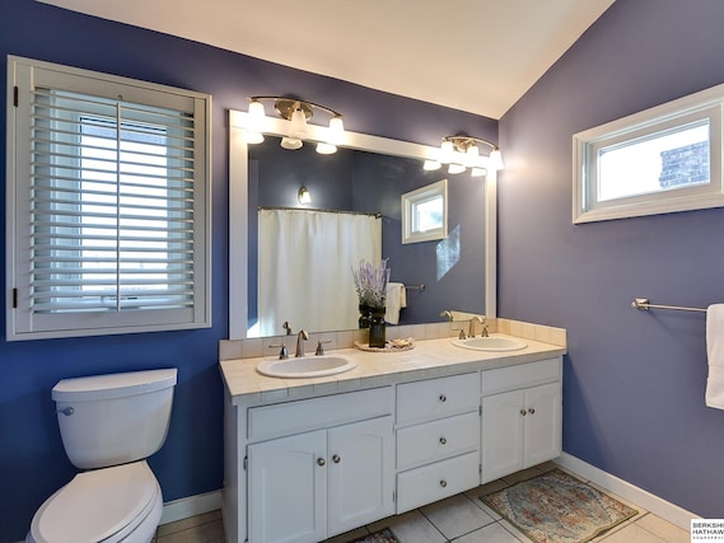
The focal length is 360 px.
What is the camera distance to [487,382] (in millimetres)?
1897

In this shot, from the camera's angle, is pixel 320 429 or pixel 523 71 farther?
pixel 523 71

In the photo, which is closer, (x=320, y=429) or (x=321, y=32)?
(x=320, y=429)

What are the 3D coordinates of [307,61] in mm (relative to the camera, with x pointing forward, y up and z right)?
(2006, 1172, -303)

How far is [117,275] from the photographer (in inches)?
64.1

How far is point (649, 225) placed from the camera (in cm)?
176

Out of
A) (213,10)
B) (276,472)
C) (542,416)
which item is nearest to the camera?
(276,472)

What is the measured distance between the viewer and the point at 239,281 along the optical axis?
191cm

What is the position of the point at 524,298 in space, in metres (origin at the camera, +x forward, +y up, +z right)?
(2.45, -0.19, 1.14)

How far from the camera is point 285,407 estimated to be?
1458mm

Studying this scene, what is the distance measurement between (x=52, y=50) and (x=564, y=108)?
2662 millimetres

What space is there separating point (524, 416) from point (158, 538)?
196cm

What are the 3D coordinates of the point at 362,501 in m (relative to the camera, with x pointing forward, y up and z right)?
(1.60, -1.03, 0.00)

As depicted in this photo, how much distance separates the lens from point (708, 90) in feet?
4.99

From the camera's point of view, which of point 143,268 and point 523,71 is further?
point 523,71

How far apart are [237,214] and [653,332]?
2.22m

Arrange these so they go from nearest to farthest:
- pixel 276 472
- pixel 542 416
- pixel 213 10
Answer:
pixel 276 472 → pixel 213 10 → pixel 542 416

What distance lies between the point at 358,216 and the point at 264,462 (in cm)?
140

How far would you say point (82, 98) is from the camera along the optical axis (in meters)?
1.58

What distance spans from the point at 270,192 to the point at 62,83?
3.11ft

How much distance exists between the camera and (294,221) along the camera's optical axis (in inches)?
81.8

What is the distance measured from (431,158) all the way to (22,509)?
277 centimetres

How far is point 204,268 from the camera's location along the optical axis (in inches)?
70.5
